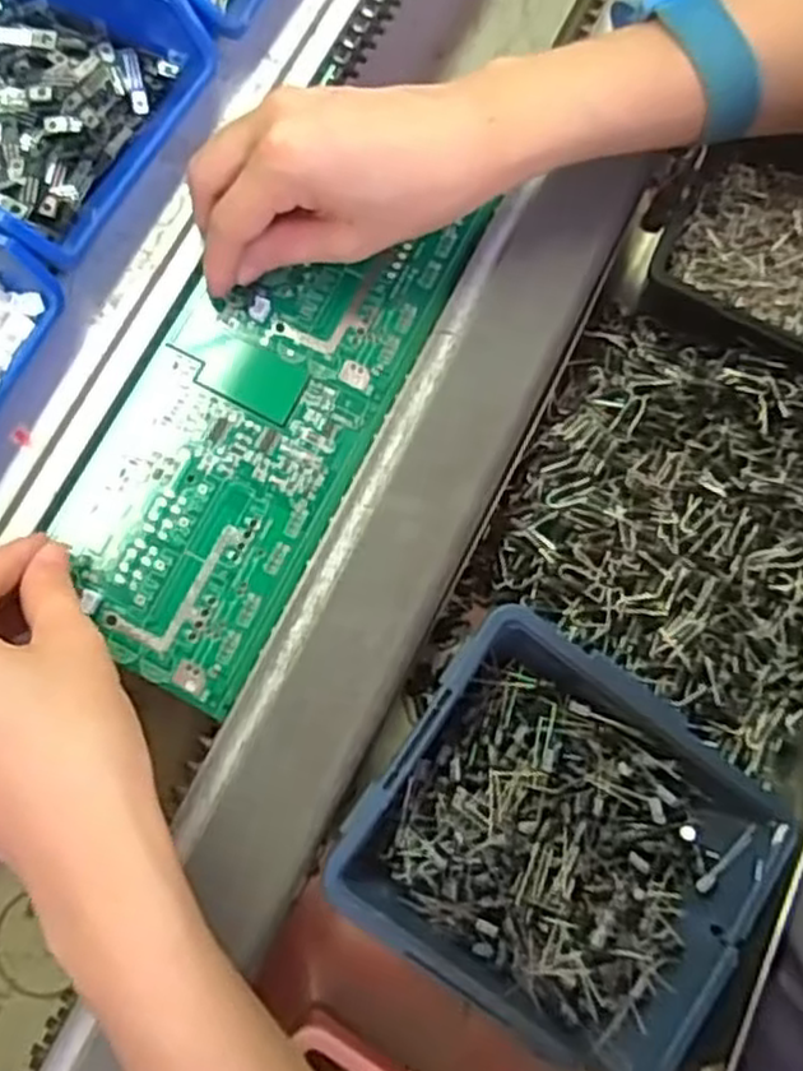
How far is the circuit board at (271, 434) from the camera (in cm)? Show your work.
Edges: (488, 208), (210, 719)
Actual size ~ 23.3 cm
Apparent size = sqrt((488 - 210)**2 + (719 - 208)**2) = 582 px
Focal length ~ 880 px
Distance from the camera = focal length * actual size / apparent size = 880 * 23.3 / 582 = 35.2 cm
